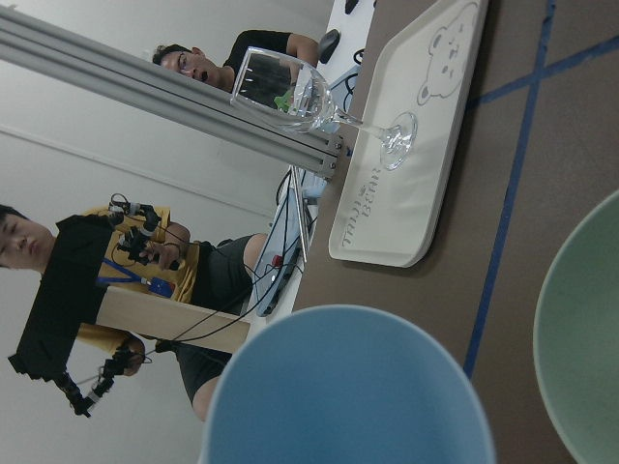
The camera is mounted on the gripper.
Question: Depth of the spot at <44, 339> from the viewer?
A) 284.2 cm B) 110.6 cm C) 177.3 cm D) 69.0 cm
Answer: B) 110.6 cm

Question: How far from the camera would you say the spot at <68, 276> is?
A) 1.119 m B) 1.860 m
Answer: A) 1.119 m

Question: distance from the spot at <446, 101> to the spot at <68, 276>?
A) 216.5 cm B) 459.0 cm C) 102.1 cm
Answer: C) 102.1 cm

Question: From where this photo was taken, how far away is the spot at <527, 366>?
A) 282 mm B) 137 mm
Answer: A) 282 mm

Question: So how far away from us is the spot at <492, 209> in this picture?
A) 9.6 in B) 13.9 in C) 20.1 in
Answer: B) 13.9 in

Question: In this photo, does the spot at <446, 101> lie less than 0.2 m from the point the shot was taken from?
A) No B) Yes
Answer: A) No

